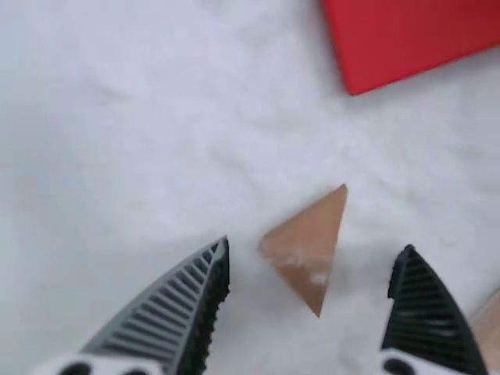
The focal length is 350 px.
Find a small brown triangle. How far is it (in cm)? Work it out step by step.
Position in the image: (306, 245)
Edges: (264, 235), (334, 251)
Size in pixels = sqrt((334 - 264)**2 + (251 - 235)**2) = 72 px
Physical size ~ 2.5 cm
Distance = focal length * physical size / size in pixels = 350 * 2.5 / 72 = 12.2 cm
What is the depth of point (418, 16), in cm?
9.3
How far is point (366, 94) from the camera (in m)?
0.107
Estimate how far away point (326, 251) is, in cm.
12.4
